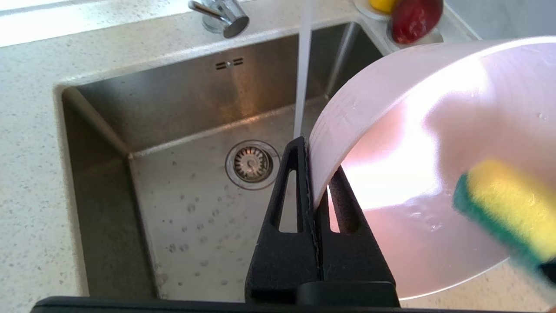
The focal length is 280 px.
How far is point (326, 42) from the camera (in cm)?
51.8
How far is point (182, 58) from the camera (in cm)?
43.1
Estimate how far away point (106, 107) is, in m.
0.430
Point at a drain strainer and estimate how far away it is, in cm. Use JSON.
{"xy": [252, 159], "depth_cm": 58.3}
